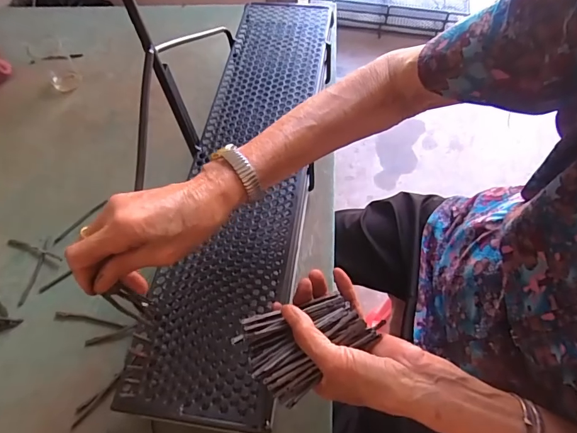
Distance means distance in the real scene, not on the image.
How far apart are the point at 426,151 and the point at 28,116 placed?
1.148 metres

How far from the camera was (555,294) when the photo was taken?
303 mm

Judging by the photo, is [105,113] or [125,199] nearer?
[125,199]

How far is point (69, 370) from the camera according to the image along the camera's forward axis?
0.486m

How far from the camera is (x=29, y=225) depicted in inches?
23.45

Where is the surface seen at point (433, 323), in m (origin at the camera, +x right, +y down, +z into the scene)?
(0.194, 0.141, 0.532)

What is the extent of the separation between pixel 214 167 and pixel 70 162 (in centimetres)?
39.8

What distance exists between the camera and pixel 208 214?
34.3cm

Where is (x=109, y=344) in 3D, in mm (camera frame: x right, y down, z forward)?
(-215, 154, 496)

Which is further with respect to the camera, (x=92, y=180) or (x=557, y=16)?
(x=92, y=180)

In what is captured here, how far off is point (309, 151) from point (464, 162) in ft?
3.628

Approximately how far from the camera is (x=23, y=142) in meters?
0.682

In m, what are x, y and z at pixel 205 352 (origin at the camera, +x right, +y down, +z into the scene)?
(-0.081, 0.132, 0.399)

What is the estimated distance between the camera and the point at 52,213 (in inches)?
23.66

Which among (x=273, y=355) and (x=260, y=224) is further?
(x=260, y=224)

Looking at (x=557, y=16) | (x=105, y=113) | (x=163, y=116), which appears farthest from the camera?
(x=105, y=113)

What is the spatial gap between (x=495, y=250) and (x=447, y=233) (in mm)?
127

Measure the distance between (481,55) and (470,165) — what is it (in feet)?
3.680

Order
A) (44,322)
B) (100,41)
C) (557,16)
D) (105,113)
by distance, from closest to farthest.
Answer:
(557,16) < (44,322) < (105,113) < (100,41)

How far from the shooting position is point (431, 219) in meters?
0.581

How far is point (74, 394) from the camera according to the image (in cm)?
47.2

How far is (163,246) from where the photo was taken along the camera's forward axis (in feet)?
1.084

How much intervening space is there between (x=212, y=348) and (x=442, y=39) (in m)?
0.362
